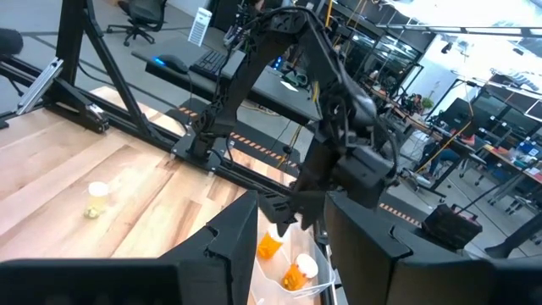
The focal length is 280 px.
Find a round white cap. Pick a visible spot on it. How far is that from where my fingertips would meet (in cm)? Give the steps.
Where the fingertips would meet: pixel (295, 200), depth: about 10.9 cm
Round white cap: pixel (307, 266), depth: about 50.8 cm
Forward = object depth - fingertip depth = 50.8 - 10.9 = 39.9 cm
Right of the fingertips: about 6.2 cm
Down from the fingertips: about 19.0 cm
Total distance = sqrt(forward^2 + right^2 + down^2) = sqrt(39.9^2 + 6.2^2 + 19.0^2) = 44.6 cm
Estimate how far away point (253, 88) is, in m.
1.125
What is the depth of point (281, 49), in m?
0.546
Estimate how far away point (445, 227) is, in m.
3.042
